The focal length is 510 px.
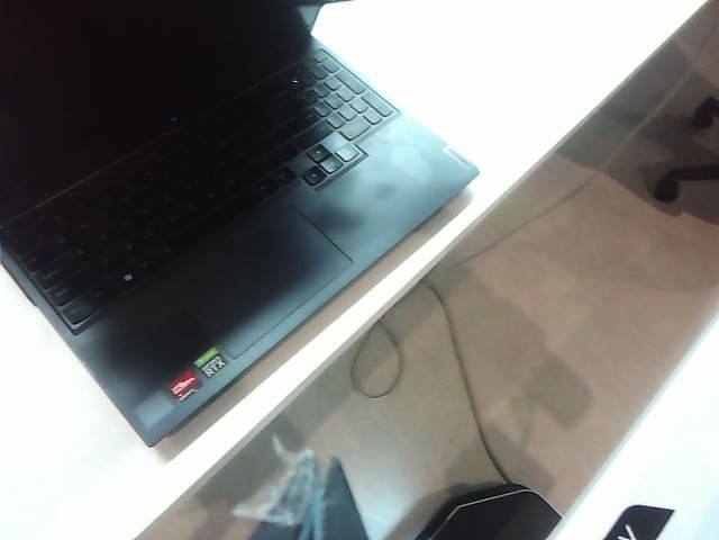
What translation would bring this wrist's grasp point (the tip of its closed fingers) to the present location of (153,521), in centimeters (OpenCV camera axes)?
(-12.9, 12.2, 23.3)

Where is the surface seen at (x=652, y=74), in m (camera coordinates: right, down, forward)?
(1.025, -0.712, 1.857)

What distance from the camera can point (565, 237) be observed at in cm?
145.0

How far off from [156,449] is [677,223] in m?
1.610

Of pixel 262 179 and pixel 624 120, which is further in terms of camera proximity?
pixel 624 120

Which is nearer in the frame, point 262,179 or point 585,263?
point 262,179

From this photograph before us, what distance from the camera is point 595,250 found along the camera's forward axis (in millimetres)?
1443

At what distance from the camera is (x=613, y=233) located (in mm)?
1479

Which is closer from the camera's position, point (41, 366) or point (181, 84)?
point (41, 366)

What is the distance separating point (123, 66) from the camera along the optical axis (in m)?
0.404

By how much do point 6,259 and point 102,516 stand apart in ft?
0.663

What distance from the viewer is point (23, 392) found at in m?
0.356

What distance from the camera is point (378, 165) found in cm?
46.6

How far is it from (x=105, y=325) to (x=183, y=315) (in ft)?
0.174

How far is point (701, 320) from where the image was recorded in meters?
1.373

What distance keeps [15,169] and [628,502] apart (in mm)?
525

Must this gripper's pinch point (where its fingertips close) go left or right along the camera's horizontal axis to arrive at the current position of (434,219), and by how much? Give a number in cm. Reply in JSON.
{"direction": "right", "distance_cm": 6.9}

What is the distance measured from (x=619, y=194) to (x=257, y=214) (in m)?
1.428

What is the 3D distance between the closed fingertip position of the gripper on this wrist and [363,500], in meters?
1.060

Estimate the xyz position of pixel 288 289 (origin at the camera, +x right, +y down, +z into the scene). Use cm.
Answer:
(-6.3, 1.4, 39.6)

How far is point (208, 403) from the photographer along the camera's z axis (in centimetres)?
35.4

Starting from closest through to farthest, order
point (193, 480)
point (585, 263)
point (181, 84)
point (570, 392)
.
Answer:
1. point (193, 480)
2. point (181, 84)
3. point (570, 392)
4. point (585, 263)

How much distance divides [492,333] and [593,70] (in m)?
0.783

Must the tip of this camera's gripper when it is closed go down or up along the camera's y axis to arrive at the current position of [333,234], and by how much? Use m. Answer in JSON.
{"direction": "up", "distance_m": 0.069}

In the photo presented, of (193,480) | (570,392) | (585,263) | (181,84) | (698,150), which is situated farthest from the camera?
(698,150)

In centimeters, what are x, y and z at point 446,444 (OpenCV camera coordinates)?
(17.2, 38.5, 113.6)

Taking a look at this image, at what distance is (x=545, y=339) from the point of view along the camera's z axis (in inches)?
50.71
